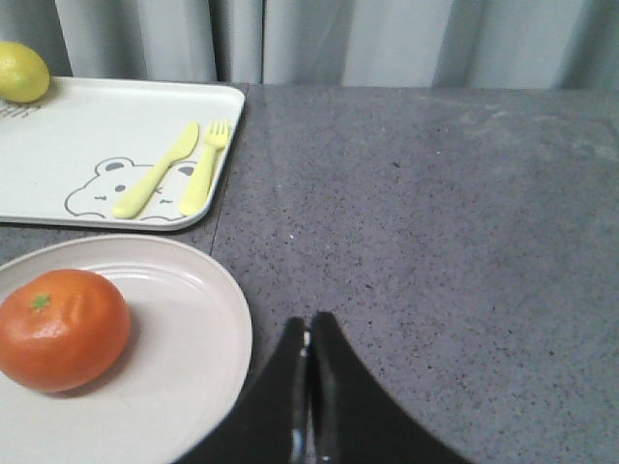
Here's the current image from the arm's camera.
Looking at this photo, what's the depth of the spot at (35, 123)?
52.0 centimetres.

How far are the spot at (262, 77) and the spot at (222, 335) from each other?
42.1 centimetres.

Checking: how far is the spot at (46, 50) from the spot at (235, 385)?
57.8 centimetres.

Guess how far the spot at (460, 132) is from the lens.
54.2 centimetres.

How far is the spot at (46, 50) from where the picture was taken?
64.0 centimetres.

